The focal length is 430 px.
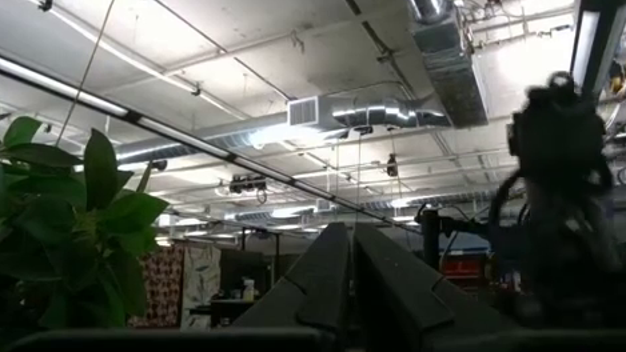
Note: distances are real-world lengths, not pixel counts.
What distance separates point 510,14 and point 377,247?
11.463 ft

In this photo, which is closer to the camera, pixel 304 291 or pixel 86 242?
pixel 304 291

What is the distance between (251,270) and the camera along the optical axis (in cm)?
514.2

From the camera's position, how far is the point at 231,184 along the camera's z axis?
5740 millimetres

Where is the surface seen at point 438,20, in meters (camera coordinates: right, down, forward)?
(0.828, -1.027, 2.825)

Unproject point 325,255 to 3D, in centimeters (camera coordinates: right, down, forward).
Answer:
(0.2, 1.5, 8.5)

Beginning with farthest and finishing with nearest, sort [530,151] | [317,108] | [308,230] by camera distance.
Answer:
1. [308,230]
2. [317,108]
3. [530,151]

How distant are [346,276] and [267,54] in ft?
11.733

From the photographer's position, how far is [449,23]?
282.4 centimetres

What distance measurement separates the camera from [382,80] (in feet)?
12.506

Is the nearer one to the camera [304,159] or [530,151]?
[530,151]

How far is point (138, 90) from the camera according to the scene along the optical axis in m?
3.797

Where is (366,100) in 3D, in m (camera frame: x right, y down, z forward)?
(0.453, -0.643, 3.674)

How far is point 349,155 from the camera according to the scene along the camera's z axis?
546.4 cm

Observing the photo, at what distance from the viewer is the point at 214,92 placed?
3921mm

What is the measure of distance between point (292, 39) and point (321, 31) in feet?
0.759

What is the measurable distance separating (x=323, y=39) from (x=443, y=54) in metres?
0.911

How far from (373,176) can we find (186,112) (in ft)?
8.722

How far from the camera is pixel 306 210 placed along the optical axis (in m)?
5.873

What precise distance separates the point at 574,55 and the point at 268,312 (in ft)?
9.612

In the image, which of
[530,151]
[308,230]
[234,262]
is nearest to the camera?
[530,151]

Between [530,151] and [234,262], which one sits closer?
[530,151]

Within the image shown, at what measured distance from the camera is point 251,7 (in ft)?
9.856
